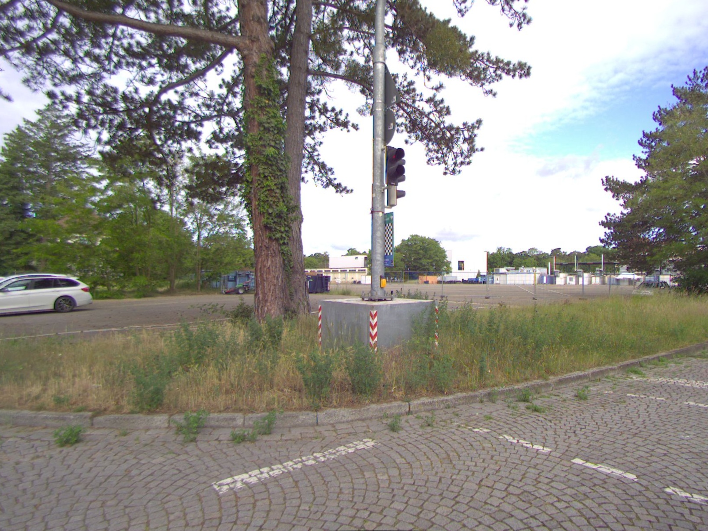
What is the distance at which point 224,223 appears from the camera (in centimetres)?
3437

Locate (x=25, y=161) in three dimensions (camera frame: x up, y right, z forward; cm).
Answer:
(1641, -5377, 7523)

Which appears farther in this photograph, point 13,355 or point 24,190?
point 24,190

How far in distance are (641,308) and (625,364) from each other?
7.09 meters

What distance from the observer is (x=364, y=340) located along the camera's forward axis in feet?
20.8

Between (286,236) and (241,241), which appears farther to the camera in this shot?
(241,241)

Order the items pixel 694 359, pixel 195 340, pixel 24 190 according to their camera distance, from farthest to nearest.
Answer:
pixel 24 190
pixel 694 359
pixel 195 340

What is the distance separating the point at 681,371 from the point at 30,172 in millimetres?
92690

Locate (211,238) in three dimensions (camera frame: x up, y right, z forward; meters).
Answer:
(1.68, -9.11, 28.61)

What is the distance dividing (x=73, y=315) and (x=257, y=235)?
10.2m

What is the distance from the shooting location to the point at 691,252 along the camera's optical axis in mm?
31566

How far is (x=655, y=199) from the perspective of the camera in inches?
1183

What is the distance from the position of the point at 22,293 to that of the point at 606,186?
43.3m

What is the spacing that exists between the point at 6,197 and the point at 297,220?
82862 millimetres

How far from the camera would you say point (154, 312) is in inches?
627

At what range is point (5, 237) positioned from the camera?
76215mm

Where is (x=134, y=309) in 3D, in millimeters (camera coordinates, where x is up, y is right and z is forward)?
(-1624, -8327, 17124)

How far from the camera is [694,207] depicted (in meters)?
27.2

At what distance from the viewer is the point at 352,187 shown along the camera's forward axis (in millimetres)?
16839

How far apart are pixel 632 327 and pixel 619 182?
34961 millimetres

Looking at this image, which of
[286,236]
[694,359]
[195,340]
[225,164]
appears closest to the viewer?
[195,340]

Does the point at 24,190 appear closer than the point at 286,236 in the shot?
No

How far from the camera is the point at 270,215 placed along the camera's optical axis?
30.0ft
